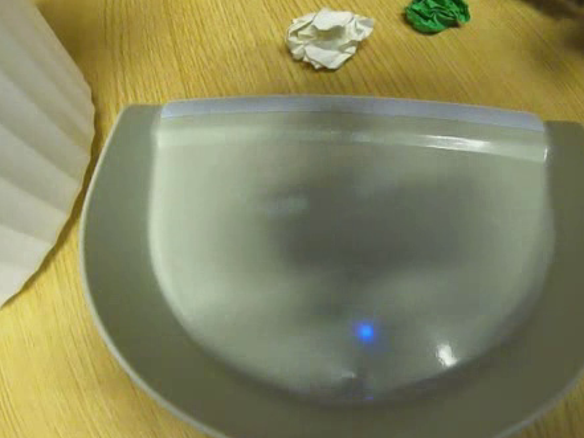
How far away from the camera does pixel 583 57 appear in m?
0.230

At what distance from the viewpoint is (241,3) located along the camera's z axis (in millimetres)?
259

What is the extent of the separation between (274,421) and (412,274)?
0.082m

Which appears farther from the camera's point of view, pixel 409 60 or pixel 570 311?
pixel 409 60

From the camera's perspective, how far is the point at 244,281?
164mm

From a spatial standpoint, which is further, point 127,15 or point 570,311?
point 127,15

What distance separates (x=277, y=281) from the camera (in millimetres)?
163

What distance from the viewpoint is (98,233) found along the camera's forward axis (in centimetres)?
14.9

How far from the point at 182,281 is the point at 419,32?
0.223m

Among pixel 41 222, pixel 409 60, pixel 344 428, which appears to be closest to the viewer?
pixel 344 428

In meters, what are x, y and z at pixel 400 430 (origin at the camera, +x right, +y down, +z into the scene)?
(0.034, 0.078, 0.117)

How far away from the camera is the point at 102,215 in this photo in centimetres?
15.4

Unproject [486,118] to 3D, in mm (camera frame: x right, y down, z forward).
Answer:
(81, -51, 162)

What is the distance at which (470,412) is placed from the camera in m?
0.116

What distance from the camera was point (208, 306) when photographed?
16.2 centimetres

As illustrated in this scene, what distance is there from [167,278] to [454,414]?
126mm

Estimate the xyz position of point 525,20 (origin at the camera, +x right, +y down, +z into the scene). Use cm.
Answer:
(16.4, -17.6, 24.6)

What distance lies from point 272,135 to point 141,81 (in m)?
0.119

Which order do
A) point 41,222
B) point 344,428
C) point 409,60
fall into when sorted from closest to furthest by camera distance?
1. point 344,428
2. point 41,222
3. point 409,60

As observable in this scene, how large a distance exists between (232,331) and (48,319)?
0.103 metres

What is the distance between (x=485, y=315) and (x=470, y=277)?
1.8cm

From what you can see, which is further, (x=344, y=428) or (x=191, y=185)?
(x=191, y=185)

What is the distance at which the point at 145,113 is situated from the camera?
180 mm
